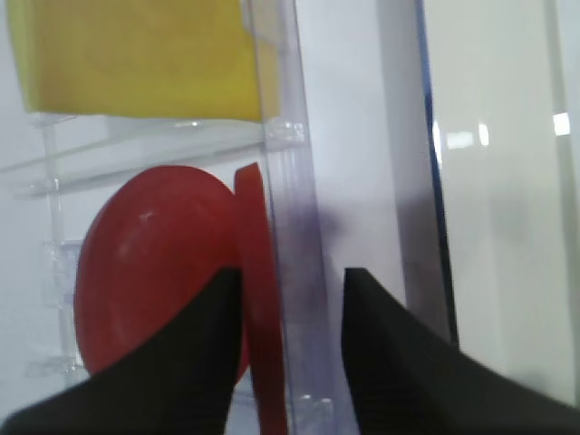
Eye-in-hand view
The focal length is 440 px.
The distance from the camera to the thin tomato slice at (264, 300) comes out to 10.2 cm.
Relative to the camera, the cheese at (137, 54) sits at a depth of 14.6 cm.
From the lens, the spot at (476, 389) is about 6.4 cm away.
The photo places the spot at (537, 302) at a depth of 13.7 cm.
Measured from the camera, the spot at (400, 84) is 15.8 cm away.
